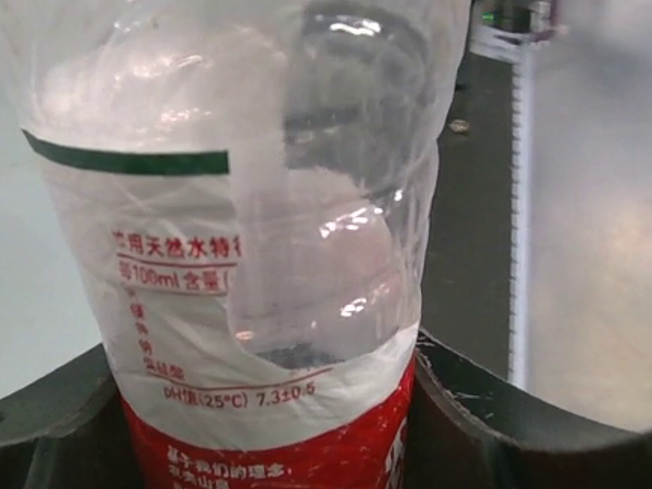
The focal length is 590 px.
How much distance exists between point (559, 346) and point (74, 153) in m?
0.334

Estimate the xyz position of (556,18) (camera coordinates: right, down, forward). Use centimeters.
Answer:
(17.3, -17.0, 45.4)

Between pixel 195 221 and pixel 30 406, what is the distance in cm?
3.9

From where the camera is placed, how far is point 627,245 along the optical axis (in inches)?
15.39

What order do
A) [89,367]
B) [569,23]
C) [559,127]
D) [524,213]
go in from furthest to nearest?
[569,23] > [559,127] > [524,213] > [89,367]

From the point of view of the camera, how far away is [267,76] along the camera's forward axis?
0.062 meters

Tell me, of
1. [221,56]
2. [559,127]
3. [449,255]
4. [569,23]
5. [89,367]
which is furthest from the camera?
[569,23]

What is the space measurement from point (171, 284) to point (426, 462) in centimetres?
4.8

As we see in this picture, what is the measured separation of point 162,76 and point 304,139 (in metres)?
0.016

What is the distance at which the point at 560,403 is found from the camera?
33.3cm

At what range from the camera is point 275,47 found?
0.062m

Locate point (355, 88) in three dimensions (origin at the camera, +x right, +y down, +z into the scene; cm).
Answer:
(0.3, -1.7, 6.6)

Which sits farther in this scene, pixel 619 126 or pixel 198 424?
pixel 619 126

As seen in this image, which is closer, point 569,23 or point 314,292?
point 314,292

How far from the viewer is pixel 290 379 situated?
0.071 m

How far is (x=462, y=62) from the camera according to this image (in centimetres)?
40.9

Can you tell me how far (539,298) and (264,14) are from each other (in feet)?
1.071

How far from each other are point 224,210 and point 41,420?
0.123 feet

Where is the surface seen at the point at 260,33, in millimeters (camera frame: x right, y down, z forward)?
(-7, -22, 62)

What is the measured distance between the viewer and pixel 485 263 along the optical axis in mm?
353

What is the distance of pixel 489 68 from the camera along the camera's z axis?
1.360ft

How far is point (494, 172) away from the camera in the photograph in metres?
0.381

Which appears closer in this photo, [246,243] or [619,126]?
[246,243]
